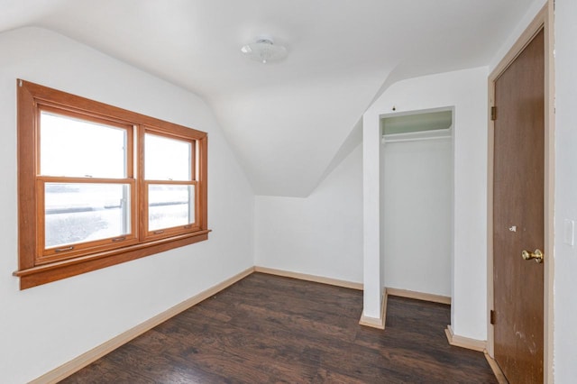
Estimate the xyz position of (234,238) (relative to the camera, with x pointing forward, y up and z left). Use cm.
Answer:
(366, -66, 76)

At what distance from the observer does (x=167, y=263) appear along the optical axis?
2631 millimetres

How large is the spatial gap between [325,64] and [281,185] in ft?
6.16

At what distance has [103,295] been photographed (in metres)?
2.06

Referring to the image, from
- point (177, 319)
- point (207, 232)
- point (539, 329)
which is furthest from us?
point (207, 232)

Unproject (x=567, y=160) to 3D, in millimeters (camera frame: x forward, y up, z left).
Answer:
(1061, 128, -1149)

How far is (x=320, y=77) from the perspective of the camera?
234 cm

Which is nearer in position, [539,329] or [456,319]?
[539,329]

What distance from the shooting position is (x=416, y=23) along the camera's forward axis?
1593mm

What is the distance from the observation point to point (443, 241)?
3.01 meters

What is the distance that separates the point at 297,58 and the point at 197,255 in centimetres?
233

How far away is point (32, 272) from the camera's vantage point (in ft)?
5.37

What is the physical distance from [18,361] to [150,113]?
2.01m

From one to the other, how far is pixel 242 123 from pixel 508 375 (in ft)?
10.5

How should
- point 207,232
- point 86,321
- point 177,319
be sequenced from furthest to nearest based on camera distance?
1. point 207,232
2. point 177,319
3. point 86,321

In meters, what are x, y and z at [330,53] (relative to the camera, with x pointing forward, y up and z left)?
(1.95, 1.05, -0.32)

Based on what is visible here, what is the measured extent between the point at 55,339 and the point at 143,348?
60 centimetres

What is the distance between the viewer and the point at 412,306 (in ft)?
9.48

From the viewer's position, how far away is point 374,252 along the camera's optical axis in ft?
8.25

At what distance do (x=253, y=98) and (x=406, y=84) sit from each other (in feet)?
5.01

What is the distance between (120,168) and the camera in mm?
2303

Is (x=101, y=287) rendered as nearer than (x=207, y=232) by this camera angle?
Yes

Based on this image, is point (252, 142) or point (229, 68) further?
point (252, 142)
